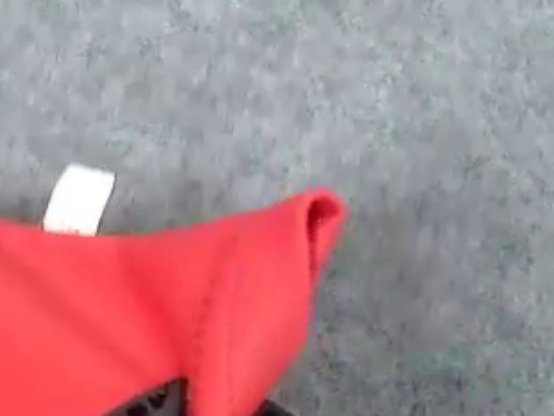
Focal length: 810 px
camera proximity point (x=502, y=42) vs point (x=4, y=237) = point (x=4, y=237)
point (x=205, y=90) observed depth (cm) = 24.7
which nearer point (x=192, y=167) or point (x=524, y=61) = point (x=192, y=167)
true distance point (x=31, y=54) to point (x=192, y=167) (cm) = 5.6
